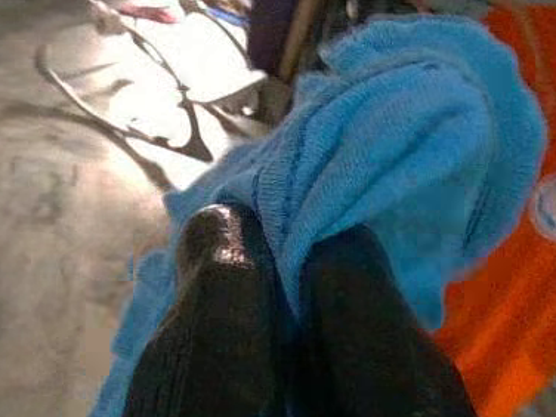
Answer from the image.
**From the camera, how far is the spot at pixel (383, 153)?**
86 mm

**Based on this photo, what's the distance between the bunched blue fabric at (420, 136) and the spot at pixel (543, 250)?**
708 mm

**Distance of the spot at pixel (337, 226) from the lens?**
84 mm

